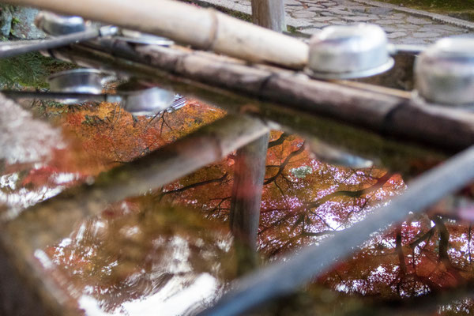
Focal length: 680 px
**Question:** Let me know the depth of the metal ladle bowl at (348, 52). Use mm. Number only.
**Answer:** 754

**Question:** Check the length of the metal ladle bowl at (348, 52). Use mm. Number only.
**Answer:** 90

